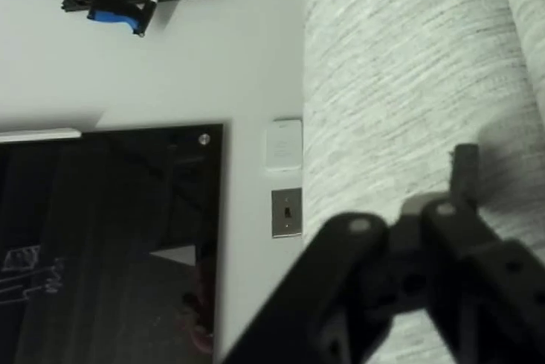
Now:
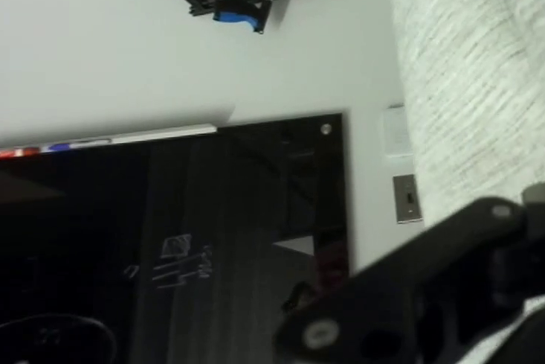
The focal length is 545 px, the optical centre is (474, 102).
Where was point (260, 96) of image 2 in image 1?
[137, 101]
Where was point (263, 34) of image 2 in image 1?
[143, 37]
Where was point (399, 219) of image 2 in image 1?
[274, 234]
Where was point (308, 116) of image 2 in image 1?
[186, 125]
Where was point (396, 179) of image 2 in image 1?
[275, 193]
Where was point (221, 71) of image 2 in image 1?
[95, 73]
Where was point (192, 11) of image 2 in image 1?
[65, 6]
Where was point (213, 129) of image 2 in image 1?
[77, 134]
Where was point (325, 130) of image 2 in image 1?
[203, 140]
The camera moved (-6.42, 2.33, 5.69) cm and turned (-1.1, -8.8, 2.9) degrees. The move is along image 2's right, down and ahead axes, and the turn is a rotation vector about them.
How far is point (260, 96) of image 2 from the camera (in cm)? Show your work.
Match in image 1: (137, 101)
Lens distortion: small
Corrected for the turn = (137, 101) rotated by (1.1, 8.8, -2.9) degrees = (244, 105)
Disparity in x = 244 − 260 = -16 px
Pixels from centre = 244 − 474 = -230 px
Depth = (focal length × move right − pixels from centre × move ahead) ÷ disparity = (545 × (-6.42) − (-230) × 5.69) ÷ (-16) = (-3498.9 − (-1308.7)) ÷ (-16) = -2190.2 ÷ (-16) = 136.9 cm
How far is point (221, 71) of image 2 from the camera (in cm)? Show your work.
Match in image 1: (95, 73)
Lens distortion: small
Corrected for the turn = (95, 73) rotated by (1.1, 8.8, -2.9) degrees = (207, 81)
Disparity in x = 207 − 221 = -14 px
Pixels from centre = 207 − 474 = -267 px
Depth = (focal length × move right − pixels from centre × move ahead) ÷ disparity = (545 × (-6.42) − (-267) × 5.69) ÷ (-14) = (-3498.9 − (-1519.23)) ÷ (-14) = -1979.67 ÷ (-14) = 141.4 cm
